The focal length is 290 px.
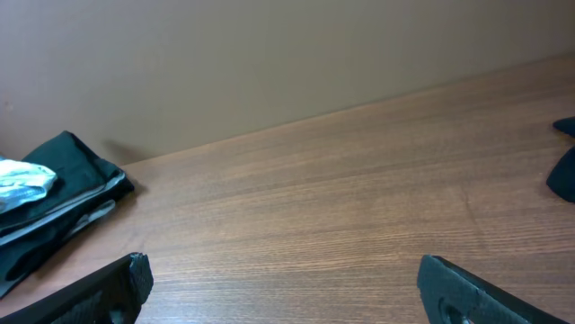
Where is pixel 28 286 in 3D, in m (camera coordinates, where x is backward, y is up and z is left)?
(-0.454, -0.197, 0.403)

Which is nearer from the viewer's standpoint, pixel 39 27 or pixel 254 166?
pixel 254 166

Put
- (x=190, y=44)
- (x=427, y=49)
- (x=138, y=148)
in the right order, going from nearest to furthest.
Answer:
(x=427, y=49) → (x=190, y=44) → (x=138, y=148)

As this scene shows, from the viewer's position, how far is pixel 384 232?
31.1 cm

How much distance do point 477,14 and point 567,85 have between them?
6.66 inches

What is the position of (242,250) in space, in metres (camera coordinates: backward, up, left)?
(-0.361, -0.111, 0.053)

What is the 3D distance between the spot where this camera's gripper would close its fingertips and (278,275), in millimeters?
233

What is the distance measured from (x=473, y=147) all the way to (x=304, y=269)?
268 millimetres

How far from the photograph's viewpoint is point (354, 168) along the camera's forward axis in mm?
422

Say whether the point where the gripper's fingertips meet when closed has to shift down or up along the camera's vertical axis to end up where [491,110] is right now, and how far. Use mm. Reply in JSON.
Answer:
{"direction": "up", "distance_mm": 110}

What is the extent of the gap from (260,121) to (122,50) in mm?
315

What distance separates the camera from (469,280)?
0.237ft

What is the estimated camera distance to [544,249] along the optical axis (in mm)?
241

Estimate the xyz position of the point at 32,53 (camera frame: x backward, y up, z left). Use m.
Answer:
(-0.624, 0.232, 0.544)

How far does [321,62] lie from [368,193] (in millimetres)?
294

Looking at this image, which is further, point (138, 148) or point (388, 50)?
point (138, 148)

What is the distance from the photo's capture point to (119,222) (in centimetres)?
52.7

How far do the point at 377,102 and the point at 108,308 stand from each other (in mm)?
568

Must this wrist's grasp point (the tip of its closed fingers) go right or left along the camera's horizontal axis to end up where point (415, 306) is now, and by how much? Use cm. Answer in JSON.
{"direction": "right", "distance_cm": 10.8}

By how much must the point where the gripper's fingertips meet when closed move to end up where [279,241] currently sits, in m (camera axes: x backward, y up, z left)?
(-0.257, -0.062, 0.006)

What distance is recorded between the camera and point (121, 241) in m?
0.471

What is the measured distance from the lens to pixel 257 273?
32.4 cm

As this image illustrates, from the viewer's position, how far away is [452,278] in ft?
0.254

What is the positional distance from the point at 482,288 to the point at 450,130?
408mm

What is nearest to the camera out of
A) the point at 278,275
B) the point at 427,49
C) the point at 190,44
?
the point at 278,275

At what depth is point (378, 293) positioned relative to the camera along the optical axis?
0.258 metres

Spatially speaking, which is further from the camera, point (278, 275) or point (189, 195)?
point (189, 195)
